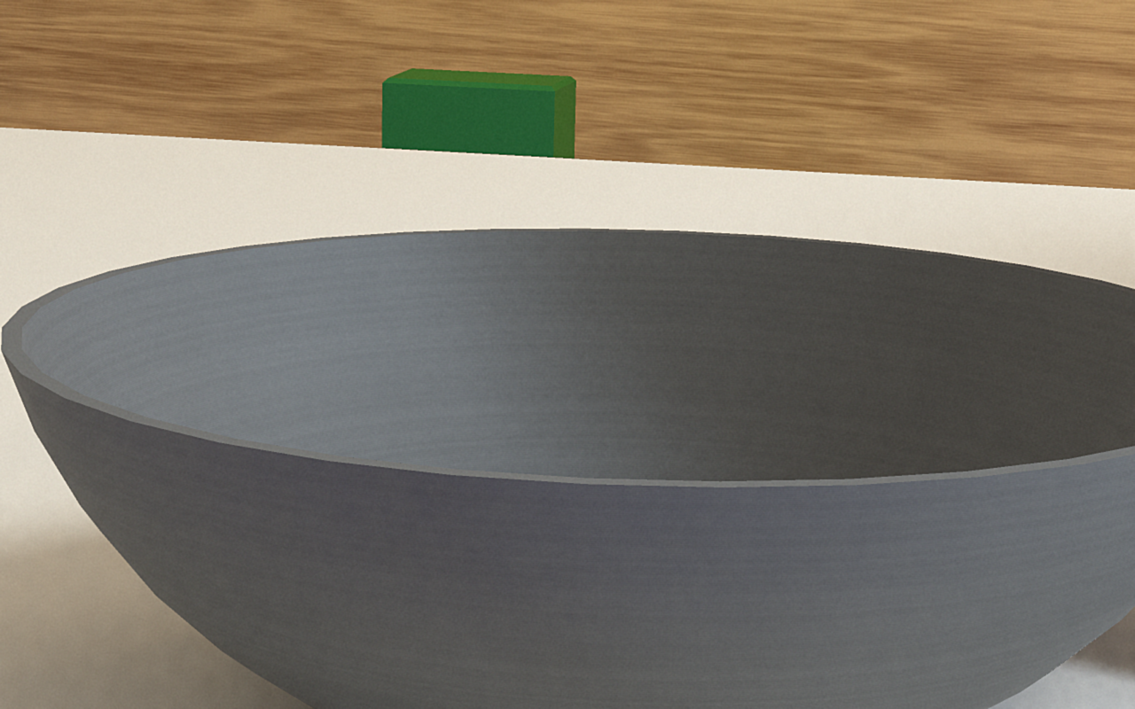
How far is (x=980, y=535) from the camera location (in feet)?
1.304

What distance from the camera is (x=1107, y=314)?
1.715ft

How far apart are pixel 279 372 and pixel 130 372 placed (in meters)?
0.037

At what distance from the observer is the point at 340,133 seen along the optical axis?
10.375 ft

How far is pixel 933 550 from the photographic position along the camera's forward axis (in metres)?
0.396

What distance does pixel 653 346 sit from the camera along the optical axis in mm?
563

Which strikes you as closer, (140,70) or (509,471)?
(509,471)

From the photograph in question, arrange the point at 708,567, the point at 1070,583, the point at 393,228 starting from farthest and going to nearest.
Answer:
the point at 393,228 → the point at 1070,583 → the point at 708,567

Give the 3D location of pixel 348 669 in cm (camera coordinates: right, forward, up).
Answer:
(-2.9, 41.9, -4.2)

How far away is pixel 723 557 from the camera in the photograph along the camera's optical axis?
1.275ft

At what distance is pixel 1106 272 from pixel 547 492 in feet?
1.684

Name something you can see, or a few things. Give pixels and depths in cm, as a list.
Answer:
- bowl (604, 401): 55.9 cm

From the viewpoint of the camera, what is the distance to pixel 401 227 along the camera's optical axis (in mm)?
919

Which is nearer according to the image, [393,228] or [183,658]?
[183,658]

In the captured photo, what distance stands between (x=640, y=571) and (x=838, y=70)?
258.3 centimetres

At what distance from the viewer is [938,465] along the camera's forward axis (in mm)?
536

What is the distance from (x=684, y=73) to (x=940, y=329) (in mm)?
2472

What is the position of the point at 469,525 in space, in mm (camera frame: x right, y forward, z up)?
(-12, 389, -21)
